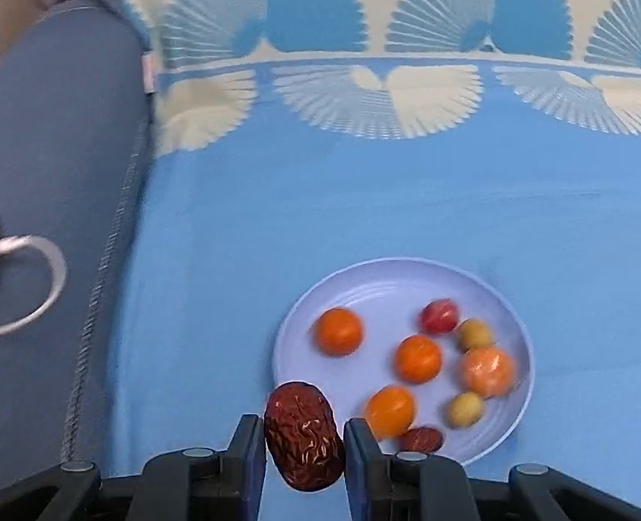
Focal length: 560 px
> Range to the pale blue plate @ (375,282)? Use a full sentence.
In camera coordinates, the pale blue plate @ (375,282) has a depth of 0.483 m.
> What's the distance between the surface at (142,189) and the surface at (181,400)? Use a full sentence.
The straight-line distance between the surface at (142,189) and the surface at (181,400) is 0.280 m.
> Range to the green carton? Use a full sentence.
I don't see any green carton in this image.
